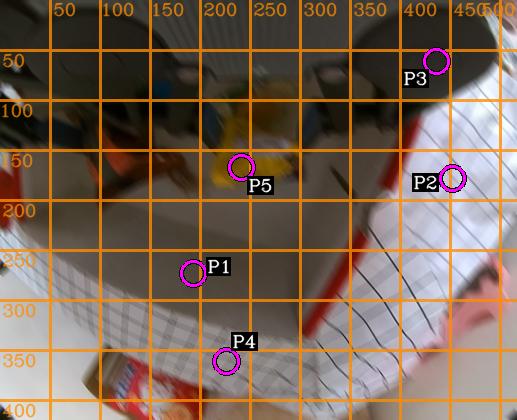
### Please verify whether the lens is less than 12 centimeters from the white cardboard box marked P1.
No.

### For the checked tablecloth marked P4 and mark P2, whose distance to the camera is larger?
The checked tablecloth marked P4.

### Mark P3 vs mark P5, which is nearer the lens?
Mark P3.

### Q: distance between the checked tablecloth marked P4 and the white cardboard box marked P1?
Approximately 25.6 centimeters.

